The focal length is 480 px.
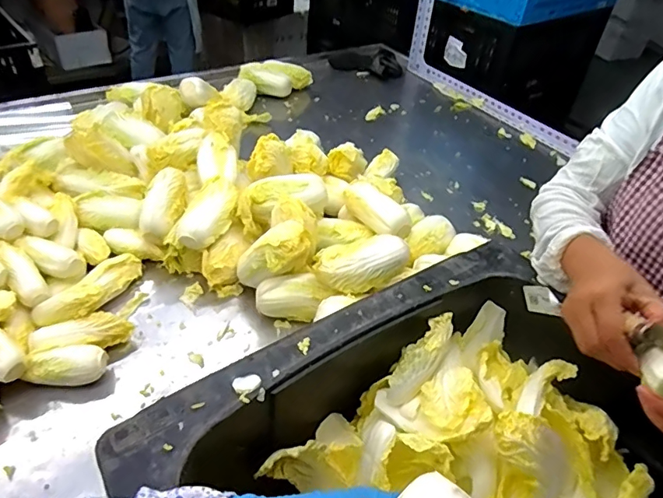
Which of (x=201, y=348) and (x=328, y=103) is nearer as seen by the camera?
(x=201, y=348)

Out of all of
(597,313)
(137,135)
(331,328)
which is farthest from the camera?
(137,135)

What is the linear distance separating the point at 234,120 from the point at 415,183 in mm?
414

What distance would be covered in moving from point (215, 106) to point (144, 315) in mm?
460

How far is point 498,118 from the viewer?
1361 mm

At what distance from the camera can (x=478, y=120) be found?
1.35 metres

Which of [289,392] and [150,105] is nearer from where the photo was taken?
[289,392]

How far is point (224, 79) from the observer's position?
4.566 feet

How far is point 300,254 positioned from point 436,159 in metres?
0.60

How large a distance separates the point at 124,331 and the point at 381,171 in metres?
0.57

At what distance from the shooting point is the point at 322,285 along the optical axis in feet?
2.36

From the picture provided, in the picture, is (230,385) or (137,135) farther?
(137,135)

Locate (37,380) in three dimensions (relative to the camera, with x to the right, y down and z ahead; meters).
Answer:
(-0.379, 0.170, 0.620)

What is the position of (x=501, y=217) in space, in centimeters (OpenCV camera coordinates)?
(35.6, -6.6, 100.7)

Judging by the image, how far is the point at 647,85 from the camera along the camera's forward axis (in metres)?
0.62

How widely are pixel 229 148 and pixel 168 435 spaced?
58.0 cm

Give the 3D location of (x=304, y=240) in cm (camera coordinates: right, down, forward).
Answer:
(-4.0, -1.2, 70.8)

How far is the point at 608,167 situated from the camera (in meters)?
0.64

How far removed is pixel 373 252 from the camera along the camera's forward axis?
715 millimetres

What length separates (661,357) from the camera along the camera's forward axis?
0.44 m

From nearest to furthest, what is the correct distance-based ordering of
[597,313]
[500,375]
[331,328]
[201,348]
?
1. [597,313]
2. [331,328]
3. [500,375]
4. [201,348]

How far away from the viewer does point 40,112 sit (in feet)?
3.65

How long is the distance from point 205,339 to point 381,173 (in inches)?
18.78
